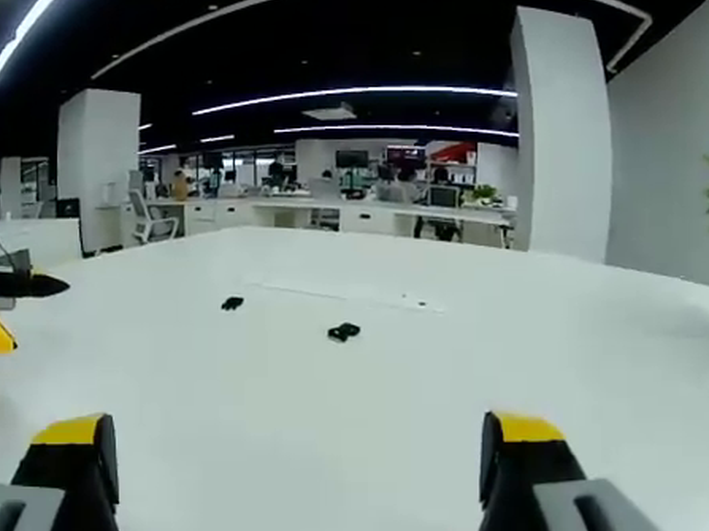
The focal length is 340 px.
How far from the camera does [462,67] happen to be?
11.555 feet

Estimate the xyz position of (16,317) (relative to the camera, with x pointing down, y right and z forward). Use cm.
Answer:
(6.6, -42.6, 25.6)

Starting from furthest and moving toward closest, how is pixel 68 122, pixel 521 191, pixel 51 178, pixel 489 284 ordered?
pixel 51 178 > pixel 68 122 > pixel 521 191 > pixel 489 284

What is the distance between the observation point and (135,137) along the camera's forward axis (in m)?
3.939

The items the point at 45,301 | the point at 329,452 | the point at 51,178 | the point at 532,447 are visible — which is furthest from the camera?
the point at 51,178

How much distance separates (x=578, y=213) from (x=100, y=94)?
5.719m

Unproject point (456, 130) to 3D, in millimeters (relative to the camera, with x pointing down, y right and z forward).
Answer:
(-2190, 1732, 5012)

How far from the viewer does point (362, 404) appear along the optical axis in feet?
0.698

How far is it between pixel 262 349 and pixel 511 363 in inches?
8.87

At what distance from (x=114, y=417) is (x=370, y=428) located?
6.58 inches

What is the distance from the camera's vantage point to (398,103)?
4.919 m

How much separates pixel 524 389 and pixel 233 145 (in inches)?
211.11

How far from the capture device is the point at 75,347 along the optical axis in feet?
0.745

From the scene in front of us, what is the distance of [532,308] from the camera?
409mm

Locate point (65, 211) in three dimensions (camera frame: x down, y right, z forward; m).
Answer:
(-0.800, -3.907, 3.270)

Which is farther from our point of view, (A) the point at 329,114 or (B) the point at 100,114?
(A) the point at 329,114

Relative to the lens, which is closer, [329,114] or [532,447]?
[532,447]

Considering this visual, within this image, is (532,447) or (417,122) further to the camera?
(417,122)

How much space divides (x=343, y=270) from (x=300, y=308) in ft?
0.599

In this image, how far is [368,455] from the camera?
0.165 metres

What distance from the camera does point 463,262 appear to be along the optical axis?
667 millimetres

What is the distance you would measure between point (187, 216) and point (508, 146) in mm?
4918

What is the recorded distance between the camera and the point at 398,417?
0.659 feet
